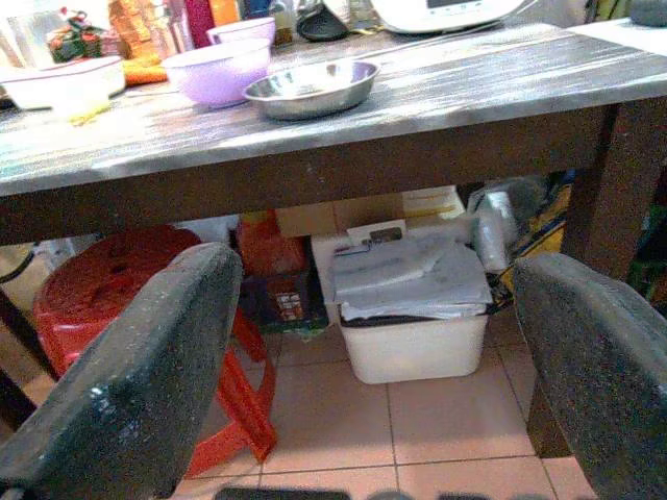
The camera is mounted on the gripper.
is the camera less than 74 cm away from the surface at <524, 202>
Return a boolean.
=> false
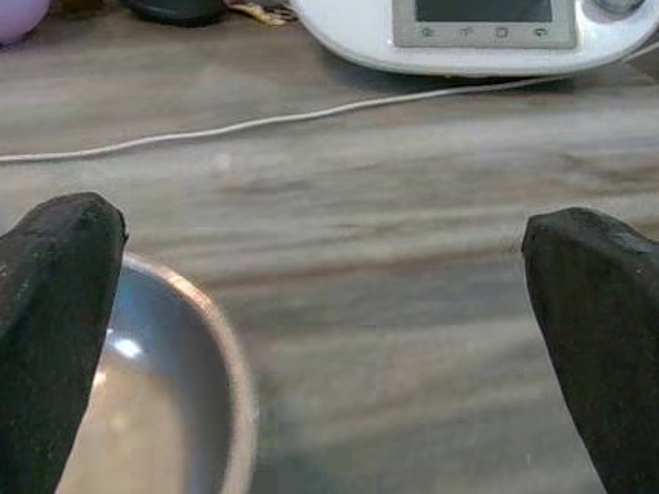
is the camera less than 66 cm away from the surface at <235, 69>
Return a boolean.
=> true
